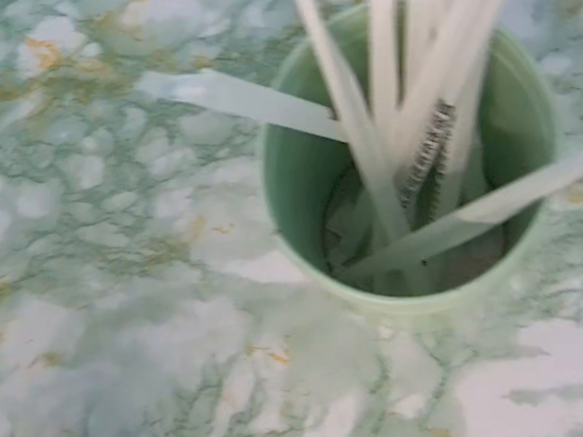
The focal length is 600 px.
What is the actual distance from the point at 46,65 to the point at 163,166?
0.117m

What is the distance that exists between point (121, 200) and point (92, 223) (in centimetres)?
2.3

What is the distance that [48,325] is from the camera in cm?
37.4

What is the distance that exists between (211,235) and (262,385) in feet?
0.288

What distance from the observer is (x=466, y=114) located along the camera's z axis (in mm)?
222

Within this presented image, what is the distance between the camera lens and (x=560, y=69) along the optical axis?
1.163ft

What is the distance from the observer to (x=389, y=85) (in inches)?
8.73

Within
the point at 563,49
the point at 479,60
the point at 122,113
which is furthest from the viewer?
the point at 122,113

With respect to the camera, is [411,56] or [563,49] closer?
[411,56]

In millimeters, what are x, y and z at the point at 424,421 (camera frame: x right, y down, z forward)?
(72, 100, 326)

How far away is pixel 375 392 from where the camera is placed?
13.12 inches

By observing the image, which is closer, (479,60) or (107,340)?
(479,60)

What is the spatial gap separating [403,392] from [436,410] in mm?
19

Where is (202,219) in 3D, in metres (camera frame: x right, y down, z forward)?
(-0.053, -0.001, 0.372)

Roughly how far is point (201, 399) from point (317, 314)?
7.9 centimetres

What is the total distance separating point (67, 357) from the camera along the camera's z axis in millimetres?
367

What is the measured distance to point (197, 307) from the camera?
1.181 ft

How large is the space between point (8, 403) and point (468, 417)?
0.265 m

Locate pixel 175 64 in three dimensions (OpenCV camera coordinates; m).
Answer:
(-0.076, -0.098, 0.400)

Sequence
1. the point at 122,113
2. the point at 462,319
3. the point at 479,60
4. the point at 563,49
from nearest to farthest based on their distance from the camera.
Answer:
the point at 479,60 < the point at 462,319 < the point at 563,49 < the point at 122,113

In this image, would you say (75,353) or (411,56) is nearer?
(411,56)

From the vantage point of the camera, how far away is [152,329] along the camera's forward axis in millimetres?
362

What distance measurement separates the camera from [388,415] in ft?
1.081
